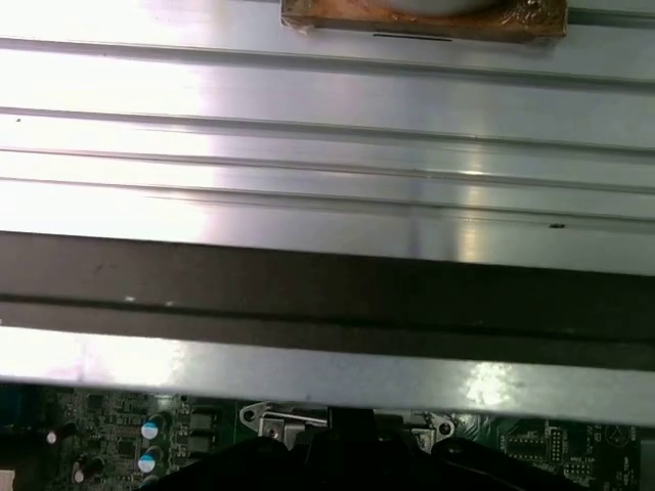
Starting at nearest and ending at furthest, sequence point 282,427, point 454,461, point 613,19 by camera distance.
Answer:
point 454,461 < point 282,427 < point 613,19

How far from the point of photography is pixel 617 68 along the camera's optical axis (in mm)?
231

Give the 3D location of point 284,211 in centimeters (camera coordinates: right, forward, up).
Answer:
(-2.4, 23.3, 2.2)

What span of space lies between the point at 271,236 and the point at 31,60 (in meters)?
0.17

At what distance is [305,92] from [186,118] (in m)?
0.07

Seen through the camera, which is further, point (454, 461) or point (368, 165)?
point (368, 165)

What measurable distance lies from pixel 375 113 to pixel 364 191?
45 mm

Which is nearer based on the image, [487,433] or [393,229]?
[487,433]

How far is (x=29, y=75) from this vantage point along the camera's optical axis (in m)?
0.23

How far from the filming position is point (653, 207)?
9.20 inches

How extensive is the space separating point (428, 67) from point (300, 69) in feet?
0.24

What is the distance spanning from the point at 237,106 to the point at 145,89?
0.176 feet

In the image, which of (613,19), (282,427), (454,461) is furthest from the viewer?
(613,19)

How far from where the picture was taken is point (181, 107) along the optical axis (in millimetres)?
230

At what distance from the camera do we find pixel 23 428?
189mm

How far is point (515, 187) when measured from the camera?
0.23 meters

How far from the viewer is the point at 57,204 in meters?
0.23

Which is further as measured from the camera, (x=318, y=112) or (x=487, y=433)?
(x=318, y=112)

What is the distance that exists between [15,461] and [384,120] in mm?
240

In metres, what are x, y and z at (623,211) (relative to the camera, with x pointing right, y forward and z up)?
(0.173, 0.234, 0.022)

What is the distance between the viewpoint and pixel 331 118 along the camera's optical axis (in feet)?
0.76

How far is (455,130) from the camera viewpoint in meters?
0.23

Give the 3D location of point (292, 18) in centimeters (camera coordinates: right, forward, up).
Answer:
(-1.8, 22.2, 12.7)
